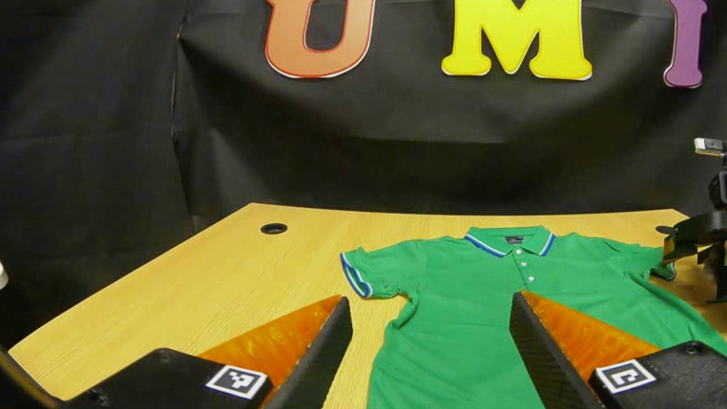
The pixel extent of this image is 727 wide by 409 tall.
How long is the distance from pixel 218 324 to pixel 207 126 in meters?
0.66

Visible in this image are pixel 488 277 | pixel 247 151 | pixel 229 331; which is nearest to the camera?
pixel 229 331

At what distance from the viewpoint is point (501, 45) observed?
0.51 metres

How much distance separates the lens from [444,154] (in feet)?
2.11

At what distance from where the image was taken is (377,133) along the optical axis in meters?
0.67

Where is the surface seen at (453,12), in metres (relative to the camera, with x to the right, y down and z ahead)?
(0.176, -0.475, 0.524)

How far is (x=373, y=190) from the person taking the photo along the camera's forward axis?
0.73m

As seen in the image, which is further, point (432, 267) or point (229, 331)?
point (432, 267)

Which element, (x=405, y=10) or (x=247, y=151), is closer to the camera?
(x=405, y=10)

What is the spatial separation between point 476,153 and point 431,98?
168mm

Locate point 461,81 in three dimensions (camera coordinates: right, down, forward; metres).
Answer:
(0.201, -0.297, 0.576)

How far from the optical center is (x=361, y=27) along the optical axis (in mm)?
597

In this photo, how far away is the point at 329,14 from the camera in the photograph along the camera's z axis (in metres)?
0.61

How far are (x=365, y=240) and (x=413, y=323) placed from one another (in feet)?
0.80

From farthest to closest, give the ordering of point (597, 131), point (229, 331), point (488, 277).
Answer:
point (597, 131) → point (488, 277) → point (229, 331)

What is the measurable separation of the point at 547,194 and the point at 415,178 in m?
0.31

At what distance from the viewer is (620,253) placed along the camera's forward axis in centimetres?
37.6

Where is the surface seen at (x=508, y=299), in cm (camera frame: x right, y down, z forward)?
(18.2, 15.2, 35.7)

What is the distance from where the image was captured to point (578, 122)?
51.1 centimetres

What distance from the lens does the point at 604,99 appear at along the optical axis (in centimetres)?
46.4

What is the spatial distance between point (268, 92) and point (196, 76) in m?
0.27

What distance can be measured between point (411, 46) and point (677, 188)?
78.1 cm

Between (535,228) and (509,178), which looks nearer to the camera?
(535,228)
